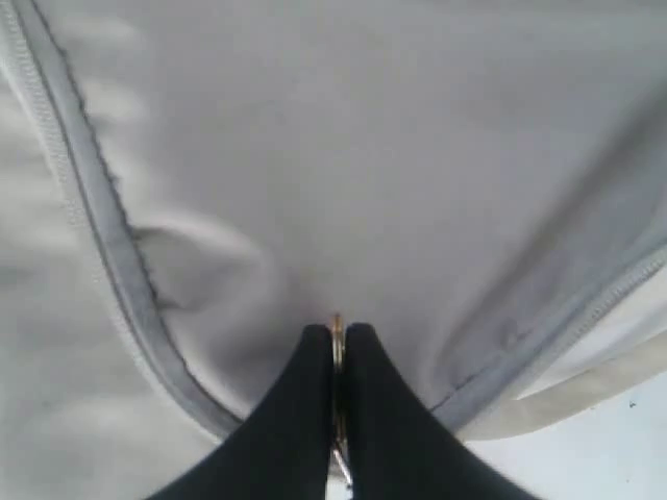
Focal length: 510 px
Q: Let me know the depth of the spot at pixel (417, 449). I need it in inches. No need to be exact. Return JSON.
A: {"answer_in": 3}
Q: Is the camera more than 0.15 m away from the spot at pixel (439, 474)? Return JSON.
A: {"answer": false}
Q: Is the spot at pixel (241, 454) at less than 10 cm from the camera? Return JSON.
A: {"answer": true}
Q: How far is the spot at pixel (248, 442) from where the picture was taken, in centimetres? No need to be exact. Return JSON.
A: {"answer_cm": 7}
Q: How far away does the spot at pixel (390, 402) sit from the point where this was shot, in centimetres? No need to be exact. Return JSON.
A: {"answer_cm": 8}
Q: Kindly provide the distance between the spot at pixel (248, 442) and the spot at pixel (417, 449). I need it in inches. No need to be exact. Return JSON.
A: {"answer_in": 1}
